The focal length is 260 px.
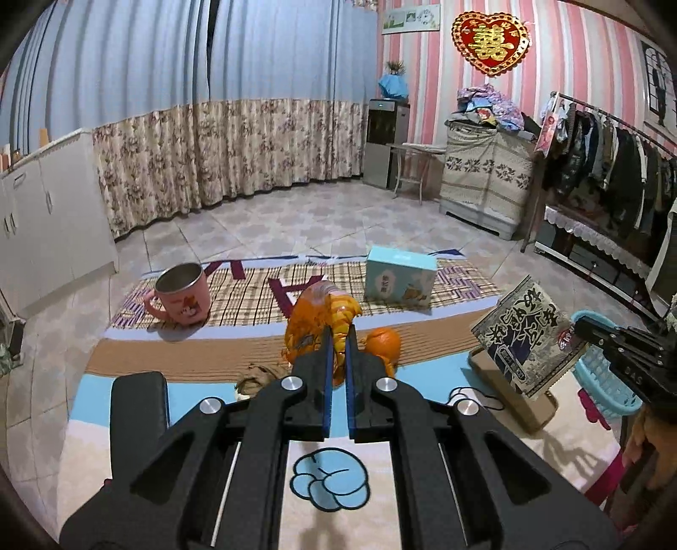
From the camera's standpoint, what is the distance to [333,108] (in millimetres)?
2415

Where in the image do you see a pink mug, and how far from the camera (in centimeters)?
(183, 294), 29.2 centimeters

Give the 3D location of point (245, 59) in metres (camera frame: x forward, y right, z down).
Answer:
(1.609, -0.800, -1.809)

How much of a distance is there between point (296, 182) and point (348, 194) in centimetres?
57.3

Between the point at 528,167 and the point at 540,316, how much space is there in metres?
1.960

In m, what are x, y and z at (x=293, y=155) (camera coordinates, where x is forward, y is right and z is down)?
(2.445, -0.458, -1.146)

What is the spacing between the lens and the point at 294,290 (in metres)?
0.418

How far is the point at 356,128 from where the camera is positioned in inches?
106.25

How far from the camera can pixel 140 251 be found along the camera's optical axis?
143.9 cm

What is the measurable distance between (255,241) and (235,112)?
125.7 centimetres

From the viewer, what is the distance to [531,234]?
184.6 centimetres

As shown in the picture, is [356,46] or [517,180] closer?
[517,180]

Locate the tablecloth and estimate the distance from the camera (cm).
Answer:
(203, 364), 27.7 cm

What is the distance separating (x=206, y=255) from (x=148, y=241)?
638mm

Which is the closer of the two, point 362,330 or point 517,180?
point 362,330

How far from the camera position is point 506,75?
1.538m

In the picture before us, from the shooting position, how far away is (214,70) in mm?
1499

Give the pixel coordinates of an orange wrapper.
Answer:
[320, 326]

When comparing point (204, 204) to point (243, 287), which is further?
point (204, 204)

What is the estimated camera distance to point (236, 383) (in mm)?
253
